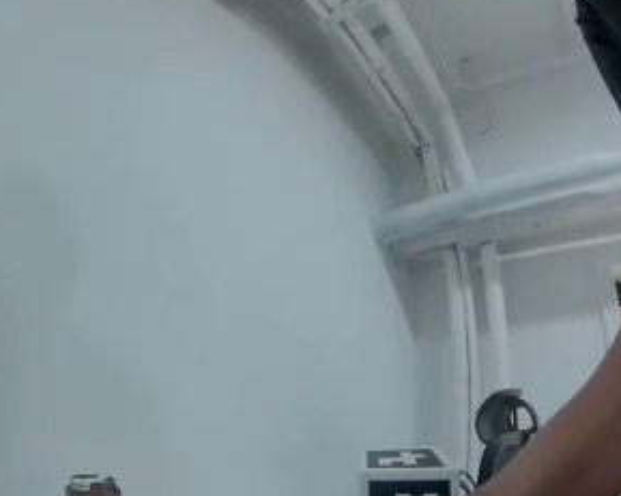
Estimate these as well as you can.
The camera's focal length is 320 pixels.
Q1. If I'm looking through this camera, how far away is pixel (x=405, y=469) in mm?
A1. about 167 millimetres

Q2. How do pixel (x=203, y=353) and pixel (x=484, y=166) compare, which is closer to the camera?
A2. pixel (x=203, y=353)

Q3. how far behind pixel (x=308, y=482), depth-wise, is pixel (x=503, y=280) in mm?
A3. about 995 millimetres

Q4. Find the distance between pixel (x=336, y=486) and the camera. (Unit: mm)
A4. about 973 millimetres

Q5. Pixel (x=308, y=325) — depth in mm?
A5. about 1121 millimetres

